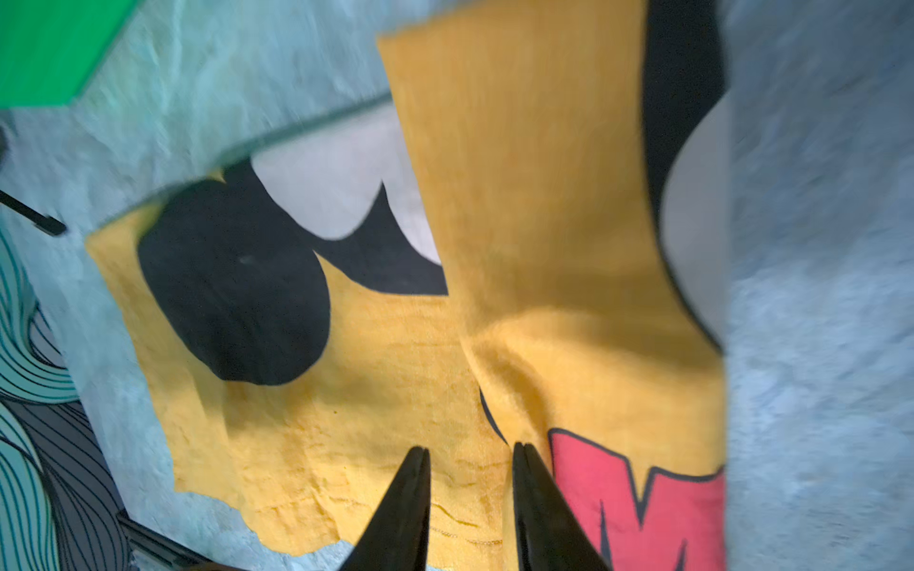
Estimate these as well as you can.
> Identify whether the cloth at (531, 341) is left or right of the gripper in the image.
right
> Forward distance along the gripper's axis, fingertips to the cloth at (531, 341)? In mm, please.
49
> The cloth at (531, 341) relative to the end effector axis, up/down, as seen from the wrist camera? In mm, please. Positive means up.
6
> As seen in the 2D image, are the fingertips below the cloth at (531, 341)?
yes
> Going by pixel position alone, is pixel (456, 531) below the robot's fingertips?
yes
